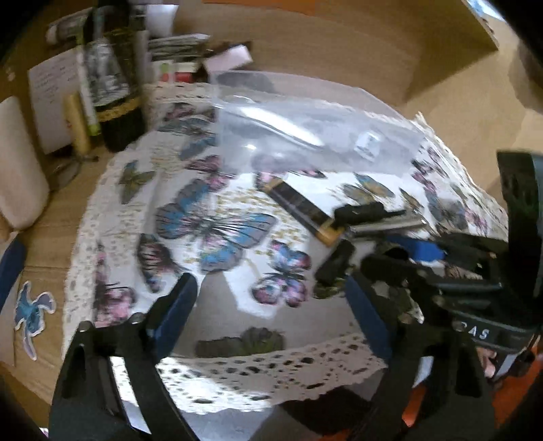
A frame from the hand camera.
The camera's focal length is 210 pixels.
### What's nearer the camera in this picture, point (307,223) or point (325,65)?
point (307,223)

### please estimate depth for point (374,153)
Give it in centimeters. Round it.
22 cm

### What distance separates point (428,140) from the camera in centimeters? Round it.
37 cm

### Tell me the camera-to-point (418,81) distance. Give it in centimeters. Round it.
34 cm

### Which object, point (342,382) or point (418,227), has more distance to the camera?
point (418,227)

